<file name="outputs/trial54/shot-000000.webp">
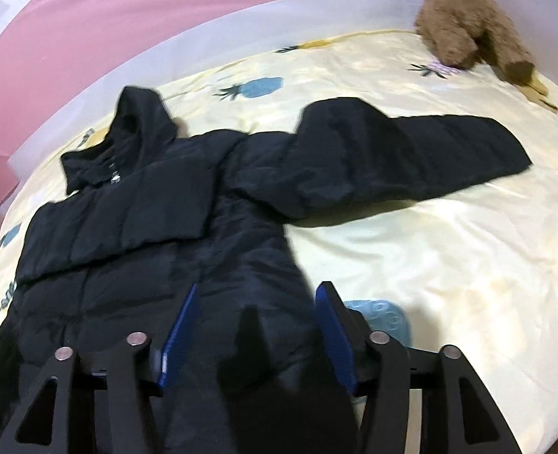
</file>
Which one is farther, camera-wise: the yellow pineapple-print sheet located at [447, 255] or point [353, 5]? Point [353, 5] sits farther back.
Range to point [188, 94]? The depth is 62.3 cm.
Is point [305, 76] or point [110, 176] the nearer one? Point [110, 176], by the look of it.
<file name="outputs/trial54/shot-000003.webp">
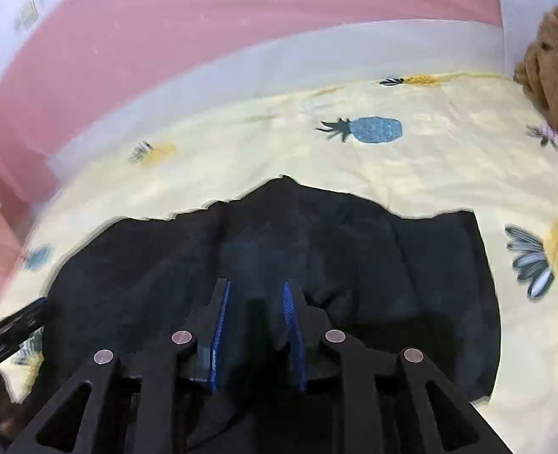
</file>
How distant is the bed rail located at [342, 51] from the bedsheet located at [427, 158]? 37.8 cm
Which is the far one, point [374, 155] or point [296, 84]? The farther one is point [296, 84].
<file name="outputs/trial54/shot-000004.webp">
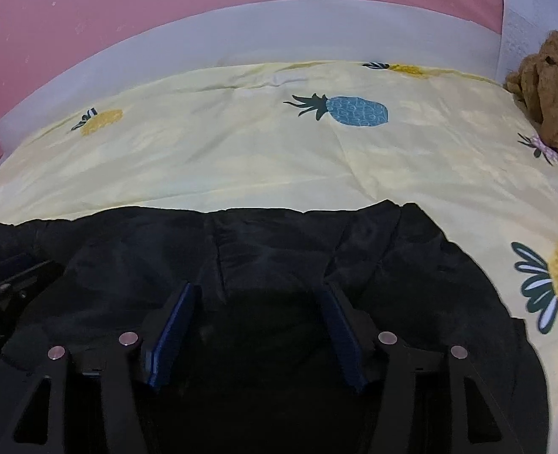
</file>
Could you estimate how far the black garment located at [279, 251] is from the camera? 15.3 cm.
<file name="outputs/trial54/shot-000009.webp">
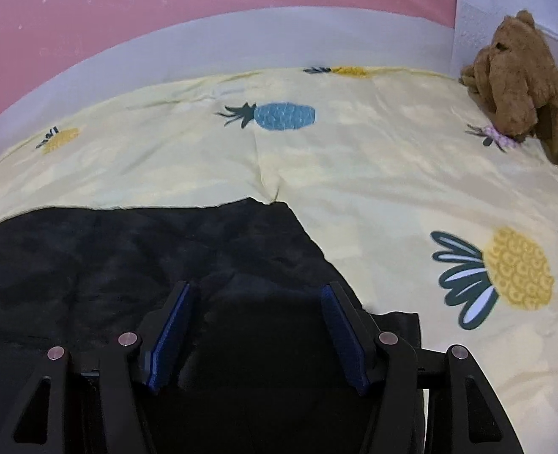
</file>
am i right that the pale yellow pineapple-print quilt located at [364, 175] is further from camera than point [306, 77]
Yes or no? no
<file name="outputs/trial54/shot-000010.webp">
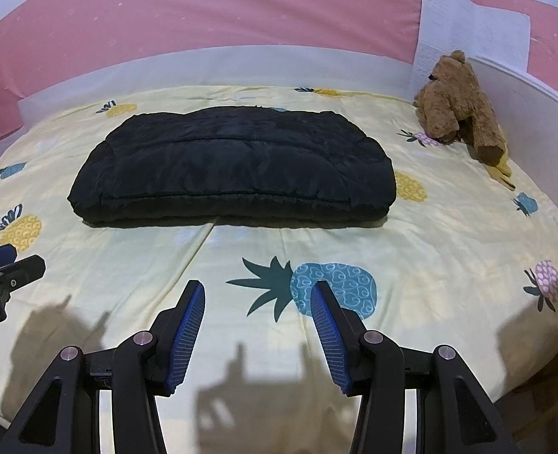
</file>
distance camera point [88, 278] The camera is 26.0 cm from point [88, 278].
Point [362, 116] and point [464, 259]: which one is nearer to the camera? Point [464, 259] is closer to the camera.
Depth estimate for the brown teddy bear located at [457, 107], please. That's 60.3 cm.
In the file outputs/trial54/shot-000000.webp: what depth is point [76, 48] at I'd say 47.6 cm.
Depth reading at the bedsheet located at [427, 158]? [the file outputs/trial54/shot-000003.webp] 35.3 cm from the camera.
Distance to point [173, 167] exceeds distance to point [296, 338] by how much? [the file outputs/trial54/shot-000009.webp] Something like 20.4 cm.
